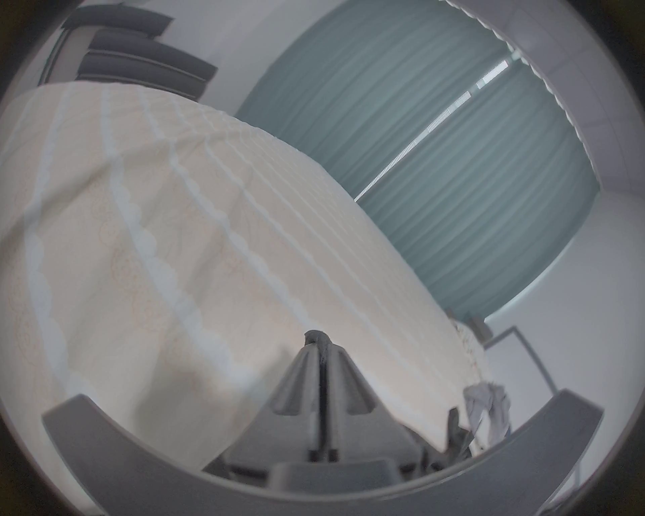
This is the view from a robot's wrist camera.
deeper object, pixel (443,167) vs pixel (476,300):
pixel (476,300)
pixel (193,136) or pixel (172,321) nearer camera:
pixel (172,321)
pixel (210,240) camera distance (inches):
5.1
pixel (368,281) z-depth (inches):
13.2
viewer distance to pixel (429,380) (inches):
10.2
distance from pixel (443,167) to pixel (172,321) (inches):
64.1
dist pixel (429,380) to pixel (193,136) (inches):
23.2
